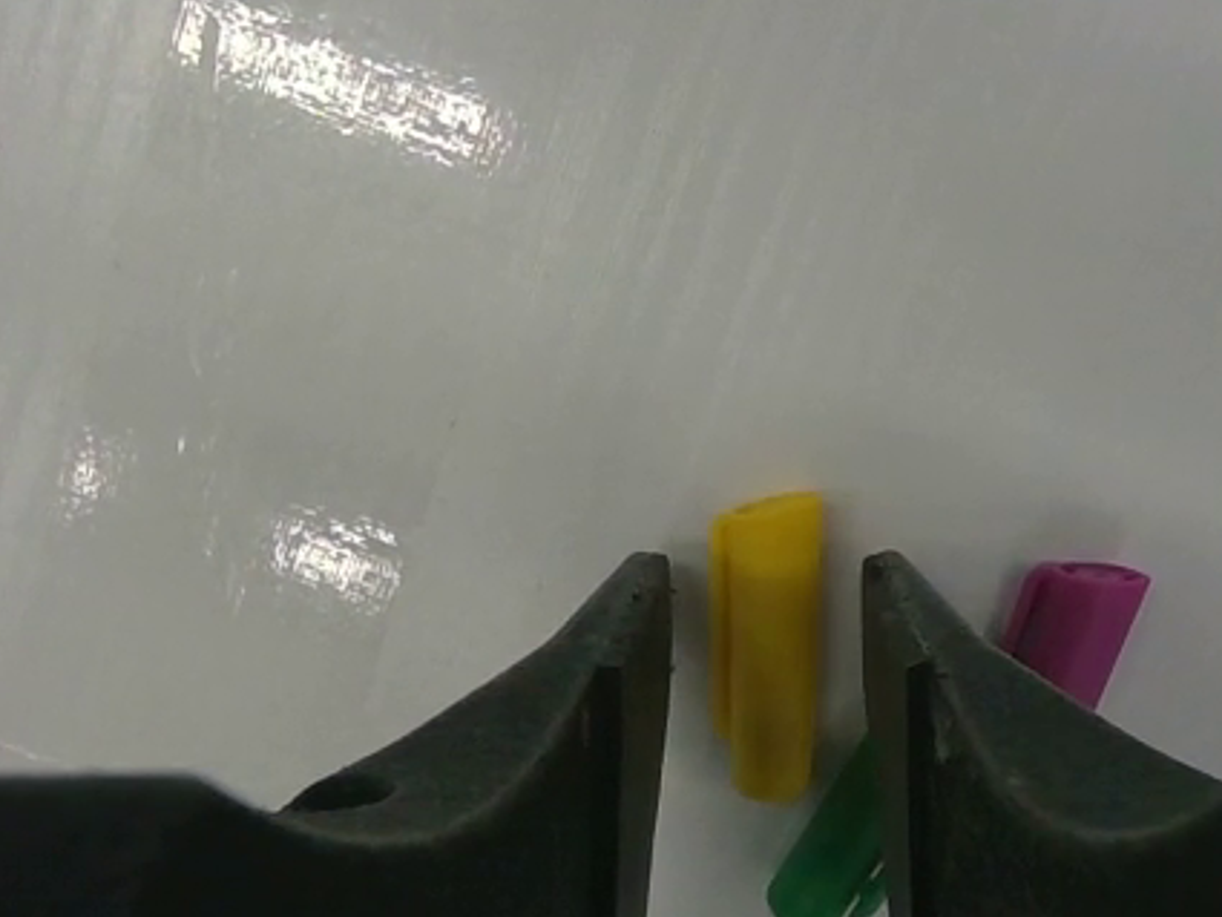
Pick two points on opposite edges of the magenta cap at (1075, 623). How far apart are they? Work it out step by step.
Physical size ≈ 1.5 cm
Edges: (1013, 597), (1124, 644)
Size in pixels = √((1124 - 1013)² + (644 - 597)²) = 121 px
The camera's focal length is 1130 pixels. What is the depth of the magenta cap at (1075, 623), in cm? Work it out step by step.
Depth = focal length · physical size / size in pixels = 1130 · 1.5 / 121 = 14.0 cm
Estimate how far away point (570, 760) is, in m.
0.085
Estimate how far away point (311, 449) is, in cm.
15.0
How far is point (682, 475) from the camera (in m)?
0.151
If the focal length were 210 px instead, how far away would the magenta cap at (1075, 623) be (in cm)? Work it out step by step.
Depth = focal length · physical size / size in pixels = 210 · 1.5 / 121 = 2.6 cm
